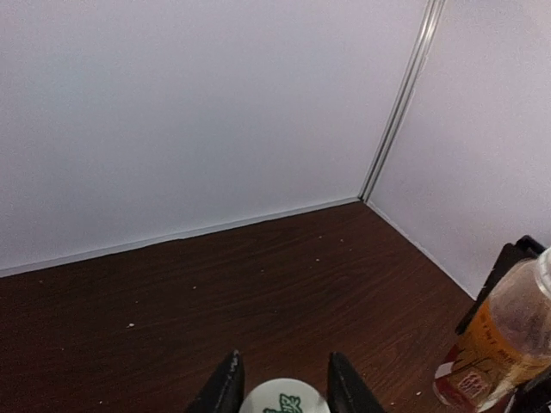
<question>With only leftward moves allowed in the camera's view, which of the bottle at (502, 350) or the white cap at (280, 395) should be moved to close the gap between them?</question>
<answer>the bottle</answer>
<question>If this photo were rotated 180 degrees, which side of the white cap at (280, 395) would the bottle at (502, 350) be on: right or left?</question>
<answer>left</answer>
